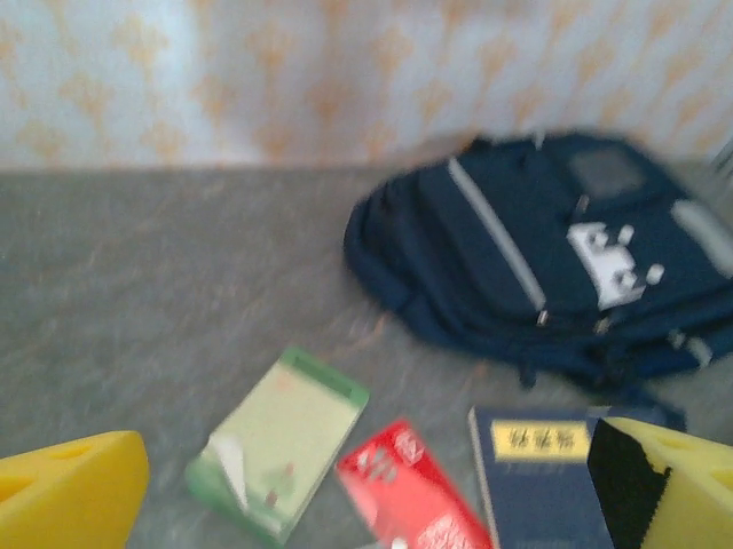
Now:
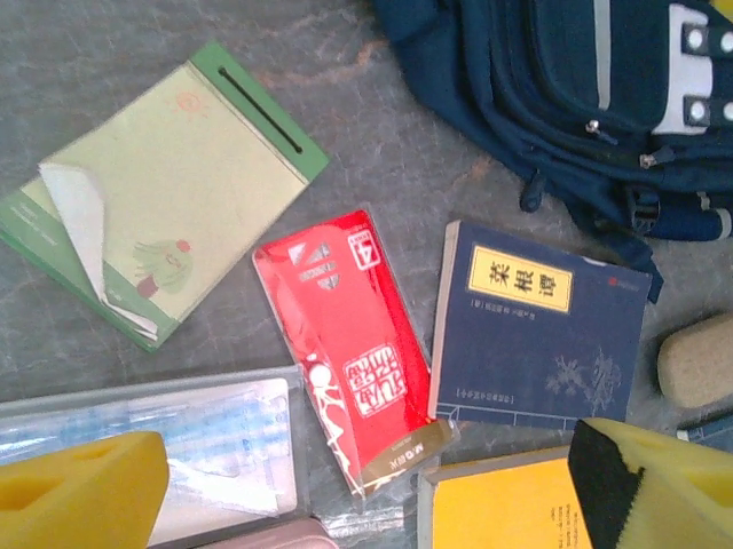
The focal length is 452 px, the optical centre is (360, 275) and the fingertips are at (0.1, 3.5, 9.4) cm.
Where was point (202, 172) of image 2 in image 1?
[295, 420]
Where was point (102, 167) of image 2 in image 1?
[240, 430]
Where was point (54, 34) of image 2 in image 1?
[209, 369]
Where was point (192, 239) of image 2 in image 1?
[295, 463]
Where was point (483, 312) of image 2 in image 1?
[517, 473]
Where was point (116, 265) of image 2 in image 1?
[253, 489]
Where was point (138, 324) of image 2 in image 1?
[269, 523]
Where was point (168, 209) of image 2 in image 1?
[279, 447]
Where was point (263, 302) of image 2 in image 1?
[347, 500]
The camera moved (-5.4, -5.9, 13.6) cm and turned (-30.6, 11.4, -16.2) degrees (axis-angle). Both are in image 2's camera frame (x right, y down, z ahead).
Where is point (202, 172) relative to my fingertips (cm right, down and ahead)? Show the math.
In image 1: (295, 420)
Lens distortion: small
Without the rotation = (295, 420) rotated by (30.6, -11.4, 16.2) degrees = (195, 137)
Disparity in y = 137 − 172 = -35 px
Pixels from centre = 137 − 275 = -138 px
Depth = (focal length × move down − pixels from centre × move ahead) / disparity = (452 × (-5.9) − (-138) × 13.6) / (-35) = (-2666.8 − (-1876.8)) / (-35) = -790 / (-35) = 22.6 cm
Right of the camera = (x − centre x) × depth / focal length = (202 − 360) × 22.6 / 452 = -7.9 cm
Down from the camera = (y − centre y) × depth / focal length = (172 − 275) × 22.6 / 452 = -5.2 cm
Offset = (right, down, depth) − fingertips = (-7.9, -5.2, 22.6) − (0.1, 3.5, 9.4) = (-8.0, -8.7, 13.2) cm
Between the fingers? no
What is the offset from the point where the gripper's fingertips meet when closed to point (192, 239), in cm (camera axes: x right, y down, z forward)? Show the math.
In image 1: (295, 463)
Lens distortion: small
Without the rotation = (295, 463) rotated by (30.6, -11.4, 16.2) degrees = (189, 178)
Disparity in y = 178 − 239 = -61 px
Pixels from centre = 178 − 275 = -97 px
Depth = (focal length × move down − pixels from centre × move ahead) / disparity = (452 × (-5.9) − (-97) × 13.6) / (-61) = (-2666.8 − (-1319.2)) / (-61) = -1347.6 / (-61) = 22.1 cm
Right of the camera = (x − centre x) × depth / focal length = (192 − 360) × 22.1 / 452 = -8.2 cm
Down from the camera = (y − centre y) × depth / focal length = (239 − 275) × 22.1 / 452 = -1.8 cm
Offset = (right, down, depth) − fingertips = (-8.2, -1.8, 22.1) − (0.1, 3.5, 9.4) = (-8.3, -5.3, 12.7) cm
Between the fingers? no
